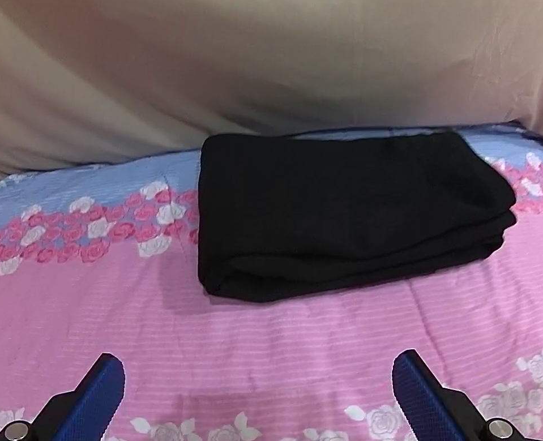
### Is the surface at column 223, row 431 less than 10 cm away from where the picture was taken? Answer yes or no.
No

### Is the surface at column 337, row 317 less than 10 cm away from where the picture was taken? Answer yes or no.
No

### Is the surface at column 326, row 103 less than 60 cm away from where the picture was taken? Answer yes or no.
Yes

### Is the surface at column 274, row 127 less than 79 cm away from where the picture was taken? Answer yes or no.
Yes

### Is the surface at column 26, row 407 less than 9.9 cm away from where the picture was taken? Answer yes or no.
No

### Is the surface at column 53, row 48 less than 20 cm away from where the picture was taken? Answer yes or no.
No

